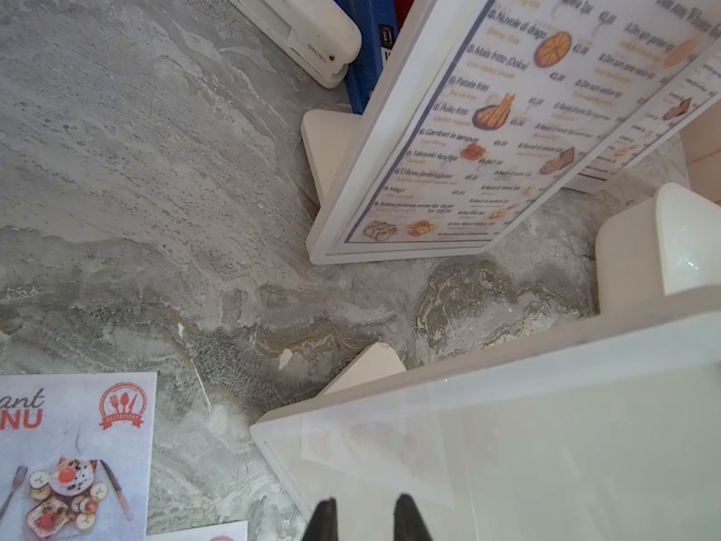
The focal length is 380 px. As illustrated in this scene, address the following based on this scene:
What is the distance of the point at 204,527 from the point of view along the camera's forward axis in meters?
0.193

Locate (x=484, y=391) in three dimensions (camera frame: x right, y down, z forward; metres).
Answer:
(0.035, 0.032, 0.104)

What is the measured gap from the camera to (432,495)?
5.40 inches

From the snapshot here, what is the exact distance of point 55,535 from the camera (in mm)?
168

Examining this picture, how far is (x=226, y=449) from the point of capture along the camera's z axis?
207 mm

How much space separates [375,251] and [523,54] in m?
0.138

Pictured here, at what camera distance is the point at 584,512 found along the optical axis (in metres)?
0.099

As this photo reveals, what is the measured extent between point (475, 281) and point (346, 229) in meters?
0.144

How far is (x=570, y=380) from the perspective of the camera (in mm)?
88

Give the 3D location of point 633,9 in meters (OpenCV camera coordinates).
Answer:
(0.107, -0.095, 0.153)

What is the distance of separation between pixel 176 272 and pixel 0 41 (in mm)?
139

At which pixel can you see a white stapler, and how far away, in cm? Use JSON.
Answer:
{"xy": [286, 9], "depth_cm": 25.8}

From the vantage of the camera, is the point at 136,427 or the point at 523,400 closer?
the point at 523,400

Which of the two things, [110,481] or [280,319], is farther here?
[280,319]

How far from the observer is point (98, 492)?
178 mm

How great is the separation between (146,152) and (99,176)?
2.8 cm

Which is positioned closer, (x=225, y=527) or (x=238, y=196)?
(x=225, y=527)

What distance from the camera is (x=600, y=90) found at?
0.188 m
